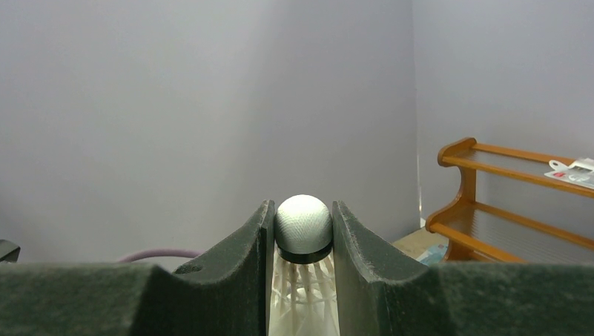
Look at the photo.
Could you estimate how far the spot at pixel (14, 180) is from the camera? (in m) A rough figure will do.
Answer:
Maybe 0.54 metres.
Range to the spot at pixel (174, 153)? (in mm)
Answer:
About 629 millimetres.
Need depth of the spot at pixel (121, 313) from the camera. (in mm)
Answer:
About 31 millimetres from the camera.
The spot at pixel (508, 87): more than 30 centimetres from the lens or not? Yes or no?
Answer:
Yes
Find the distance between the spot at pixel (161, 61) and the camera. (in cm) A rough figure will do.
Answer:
It's roughly 58 centimetres from the lens.
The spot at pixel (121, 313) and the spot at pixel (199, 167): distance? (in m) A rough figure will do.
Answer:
About 0.65 metres, straight-line.
